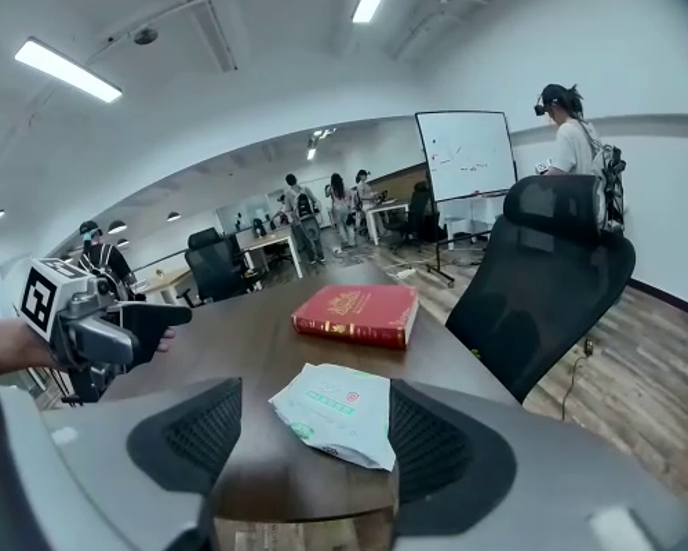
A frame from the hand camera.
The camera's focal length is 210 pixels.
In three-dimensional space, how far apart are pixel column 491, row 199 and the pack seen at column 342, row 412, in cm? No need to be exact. Around 281 centimeters.
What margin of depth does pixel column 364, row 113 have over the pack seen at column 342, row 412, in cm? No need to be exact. Around 253 centimeters.
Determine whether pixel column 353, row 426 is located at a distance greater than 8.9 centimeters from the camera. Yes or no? Yes.
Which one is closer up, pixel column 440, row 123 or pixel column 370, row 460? Pixel column 370, row 460.
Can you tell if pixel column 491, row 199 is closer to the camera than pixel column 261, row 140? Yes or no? Yes.
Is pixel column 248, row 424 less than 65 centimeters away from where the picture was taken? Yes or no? Yes.
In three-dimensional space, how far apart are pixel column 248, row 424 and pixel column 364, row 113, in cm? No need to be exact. Around 372 centimeters.
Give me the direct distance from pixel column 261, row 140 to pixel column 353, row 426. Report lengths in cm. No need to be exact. Around 333 centimeters.
